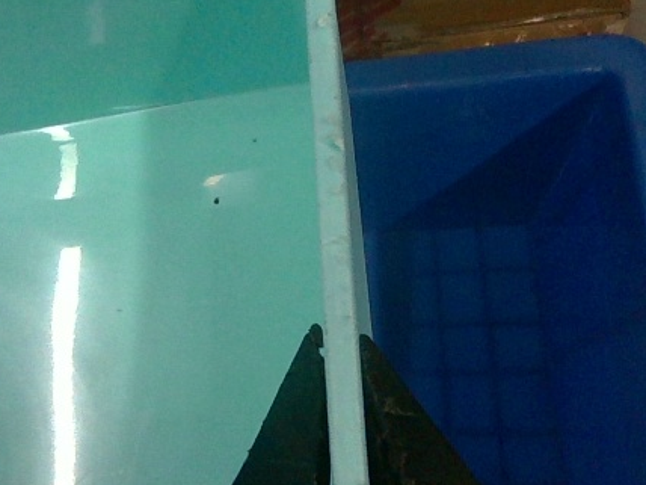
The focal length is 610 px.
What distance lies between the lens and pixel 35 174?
0.193 metres

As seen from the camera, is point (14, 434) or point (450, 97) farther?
point (450, 97)

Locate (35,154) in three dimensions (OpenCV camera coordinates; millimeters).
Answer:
(-96, -29, 194)

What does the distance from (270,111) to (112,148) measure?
5.4cm

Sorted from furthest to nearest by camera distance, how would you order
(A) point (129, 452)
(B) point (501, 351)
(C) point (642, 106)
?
(B) point (501, 351) → (C) point (642, 106) → (A) point (129, 452)

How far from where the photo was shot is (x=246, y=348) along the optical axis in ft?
0.569

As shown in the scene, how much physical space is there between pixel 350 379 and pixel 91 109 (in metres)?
0.150

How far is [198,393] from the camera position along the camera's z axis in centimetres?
17.2

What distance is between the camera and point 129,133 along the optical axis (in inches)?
7.49

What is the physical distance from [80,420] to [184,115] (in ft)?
0.322

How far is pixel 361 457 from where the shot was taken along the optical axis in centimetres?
7.3

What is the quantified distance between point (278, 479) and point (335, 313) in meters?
0.021

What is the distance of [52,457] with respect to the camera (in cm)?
17.5

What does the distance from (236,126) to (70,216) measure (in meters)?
0.061

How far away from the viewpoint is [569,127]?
0.269 metres

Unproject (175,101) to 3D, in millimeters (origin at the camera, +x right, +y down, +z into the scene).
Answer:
(-47, -45, 188)

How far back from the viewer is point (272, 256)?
177mm

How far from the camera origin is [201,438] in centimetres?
17.0

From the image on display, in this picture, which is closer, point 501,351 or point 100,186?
point 100,186

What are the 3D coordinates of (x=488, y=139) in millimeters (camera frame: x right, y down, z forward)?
(75, -47, 280)

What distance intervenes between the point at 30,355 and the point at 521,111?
0.212 meters

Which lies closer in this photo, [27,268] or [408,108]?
[27,268]

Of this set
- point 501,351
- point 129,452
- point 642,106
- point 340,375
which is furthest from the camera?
point 501,351
